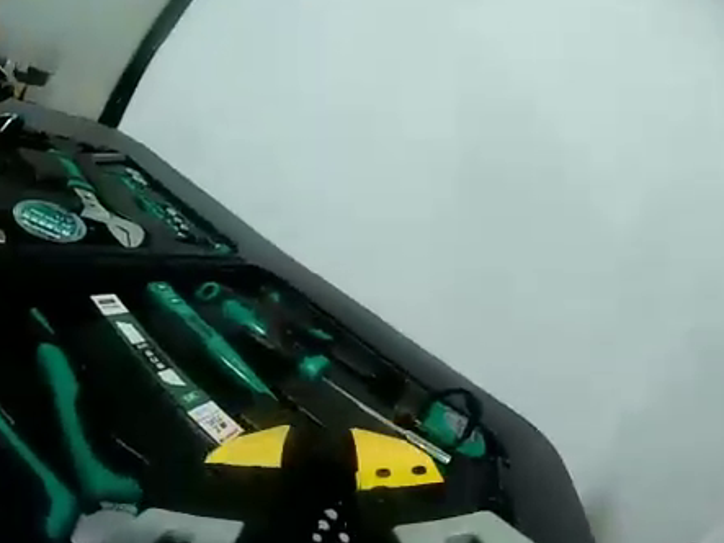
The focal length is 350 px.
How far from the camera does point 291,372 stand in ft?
0.631

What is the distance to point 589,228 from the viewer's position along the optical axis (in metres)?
0.441

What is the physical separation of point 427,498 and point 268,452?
1.76 inches

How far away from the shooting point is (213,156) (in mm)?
621

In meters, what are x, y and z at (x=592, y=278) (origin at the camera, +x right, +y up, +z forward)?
(0.352, -0.011, 0.441)

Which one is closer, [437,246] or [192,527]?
[192,527]

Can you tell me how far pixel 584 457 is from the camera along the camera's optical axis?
1.430 ft

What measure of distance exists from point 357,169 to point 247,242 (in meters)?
0.218

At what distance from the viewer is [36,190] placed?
0.159 metres

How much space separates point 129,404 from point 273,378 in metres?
0.085

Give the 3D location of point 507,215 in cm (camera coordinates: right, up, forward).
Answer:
(21.8, 8.3, 47.9)

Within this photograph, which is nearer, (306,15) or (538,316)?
(538,316)

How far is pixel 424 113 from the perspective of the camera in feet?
1.668

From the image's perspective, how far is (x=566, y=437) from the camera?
0.449 m

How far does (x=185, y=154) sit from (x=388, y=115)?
1.432 ft

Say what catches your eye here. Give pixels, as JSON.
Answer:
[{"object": "toolbox", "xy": [2, 224]}]

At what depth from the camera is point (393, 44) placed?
517 millimetres

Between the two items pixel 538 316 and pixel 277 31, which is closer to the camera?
pixel 538 316
